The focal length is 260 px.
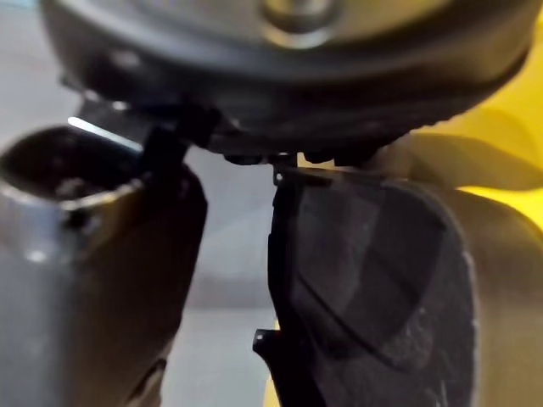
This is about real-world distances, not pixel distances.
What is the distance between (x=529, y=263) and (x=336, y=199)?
0.061 metres

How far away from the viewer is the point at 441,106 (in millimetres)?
62

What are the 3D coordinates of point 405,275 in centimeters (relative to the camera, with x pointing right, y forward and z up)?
(3.9, 7.8, -2.0)

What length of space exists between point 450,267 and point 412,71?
0.046 m

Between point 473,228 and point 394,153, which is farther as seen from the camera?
point 394,153

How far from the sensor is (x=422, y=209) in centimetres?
7.2

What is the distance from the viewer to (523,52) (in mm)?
56

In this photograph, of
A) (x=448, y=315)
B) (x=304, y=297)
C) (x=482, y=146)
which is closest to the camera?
(x=448, y=315)

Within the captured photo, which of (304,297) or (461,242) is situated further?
(304,297)

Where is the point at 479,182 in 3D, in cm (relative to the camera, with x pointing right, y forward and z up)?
(7.2, 9.1, 0.9)

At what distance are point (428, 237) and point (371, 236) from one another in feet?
0.078

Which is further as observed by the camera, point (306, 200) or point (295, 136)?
point (306, 200)

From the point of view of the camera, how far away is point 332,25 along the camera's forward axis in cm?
4.6

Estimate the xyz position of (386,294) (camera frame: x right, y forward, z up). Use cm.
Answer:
(3.6, 8.5, -2.9)

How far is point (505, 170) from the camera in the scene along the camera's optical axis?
0.295 feet

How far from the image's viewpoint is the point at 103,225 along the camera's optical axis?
0.050 metres

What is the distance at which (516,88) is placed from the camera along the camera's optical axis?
0.319 feet

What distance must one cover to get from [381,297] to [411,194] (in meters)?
0.036

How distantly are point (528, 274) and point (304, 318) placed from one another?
0.091 metres

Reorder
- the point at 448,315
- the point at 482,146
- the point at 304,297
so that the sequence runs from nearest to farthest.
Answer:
the point at 448,315 < the point at 482,146 < the point at 304,297

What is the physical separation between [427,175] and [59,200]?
0.109m

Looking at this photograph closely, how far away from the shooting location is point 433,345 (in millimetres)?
64

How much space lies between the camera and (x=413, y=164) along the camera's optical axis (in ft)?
0.324
